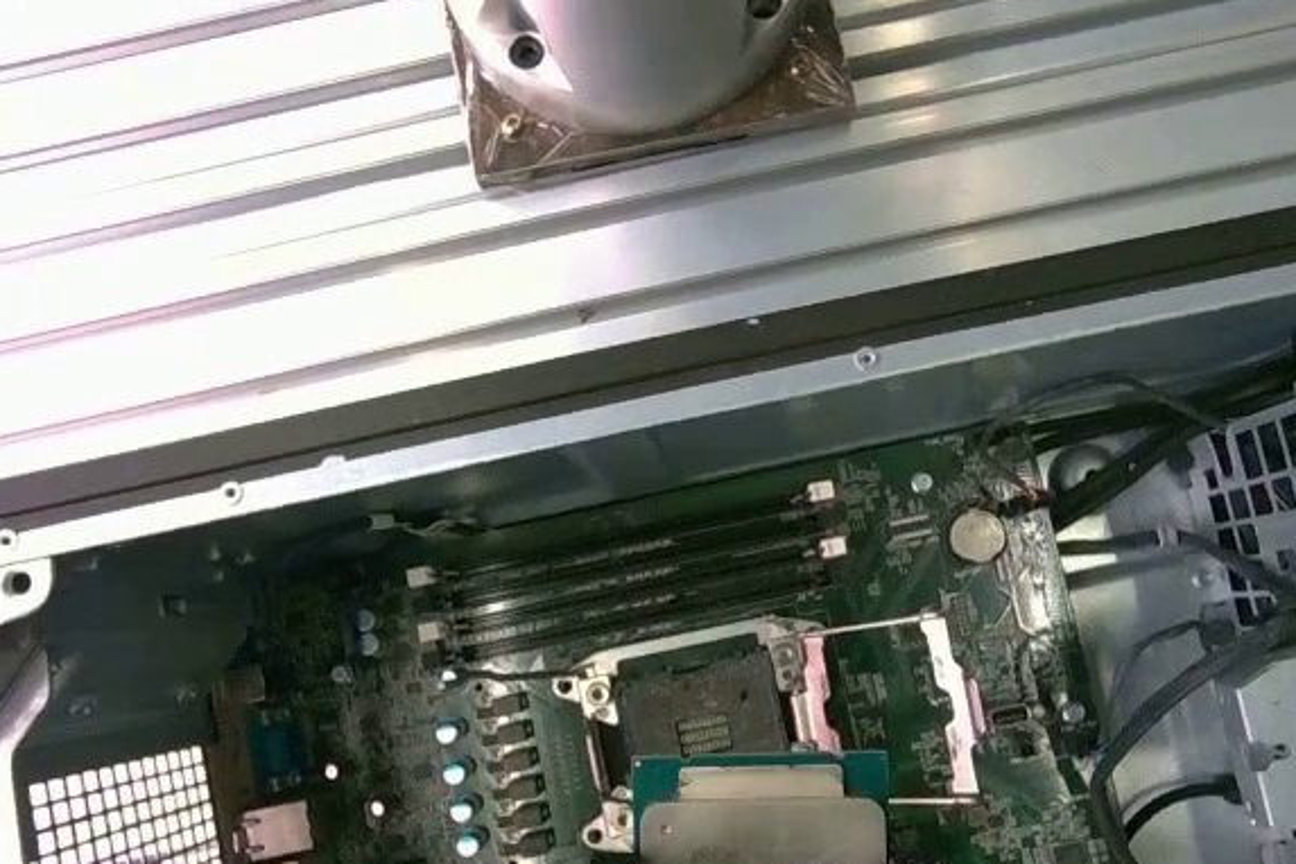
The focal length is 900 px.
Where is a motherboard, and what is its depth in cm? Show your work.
Position in the image: (469, 684)
Opposite edges: (282, 802), (1085, 700)
Apparent span = √((1085 − 282)² + (802 − 700)²) = 809 px
Real span ≈ 28.8 cm
Depth = focal length × real span / apparent span = 900 × 28.8 / 809 = 32.0 cm
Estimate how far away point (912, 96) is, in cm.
37.3
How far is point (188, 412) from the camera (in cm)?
37.1
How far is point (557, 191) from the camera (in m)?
0.374
